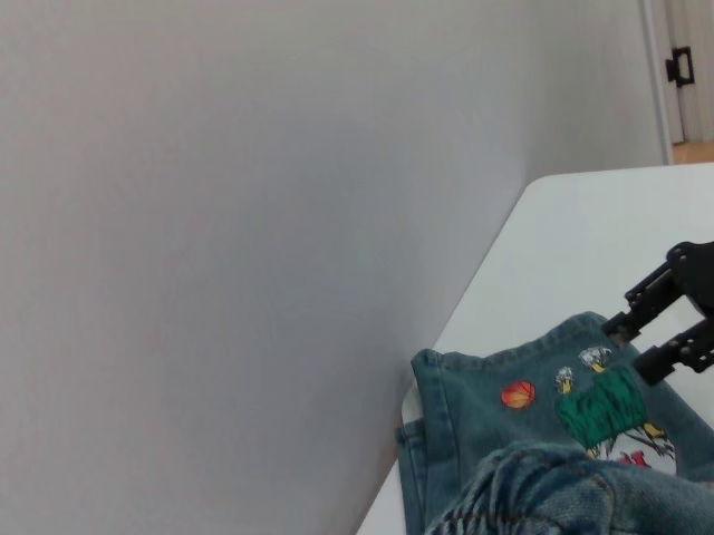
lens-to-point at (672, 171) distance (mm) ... 725
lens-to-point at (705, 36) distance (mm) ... 1795
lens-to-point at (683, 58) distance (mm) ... 1865
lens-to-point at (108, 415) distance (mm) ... 342
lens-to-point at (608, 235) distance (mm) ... 675
